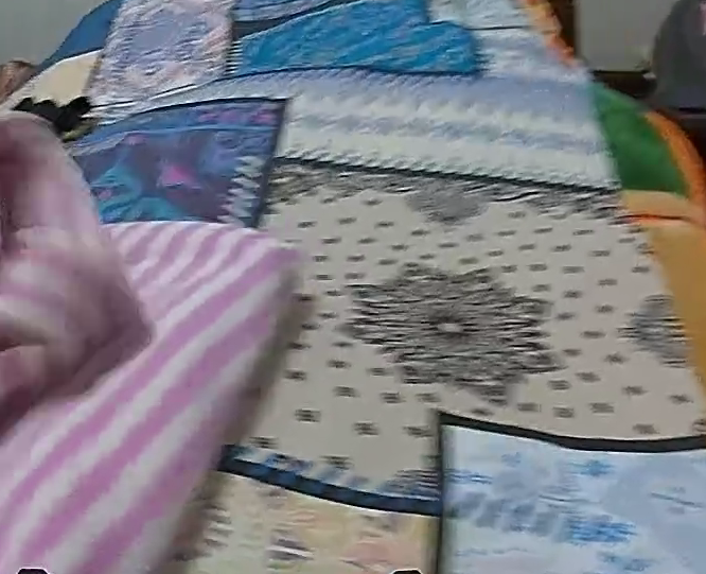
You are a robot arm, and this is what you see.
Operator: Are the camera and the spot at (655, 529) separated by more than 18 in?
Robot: no
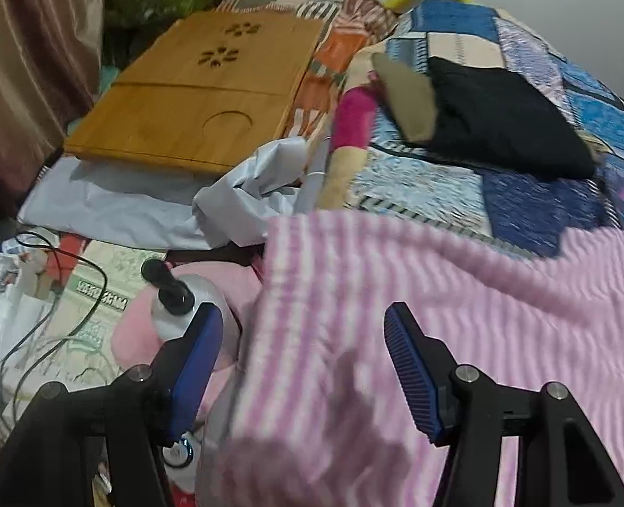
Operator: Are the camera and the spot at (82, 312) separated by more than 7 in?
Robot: yes
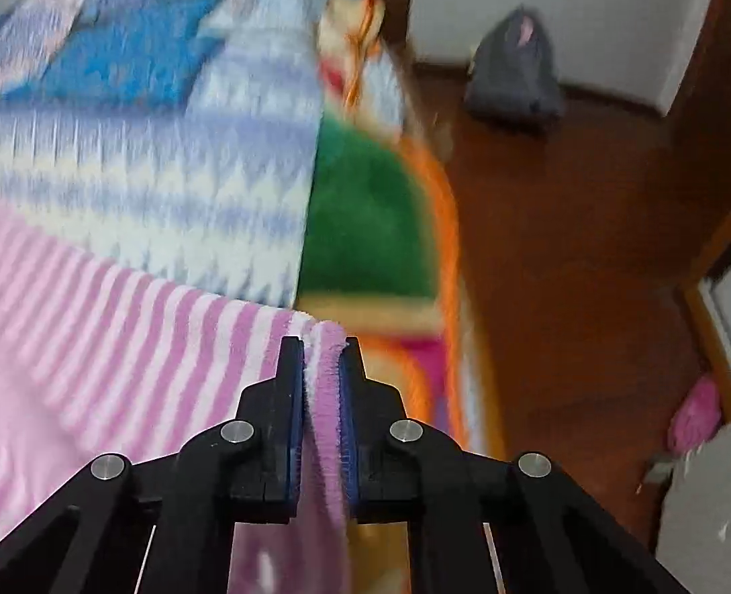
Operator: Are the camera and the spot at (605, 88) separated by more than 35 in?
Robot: yes
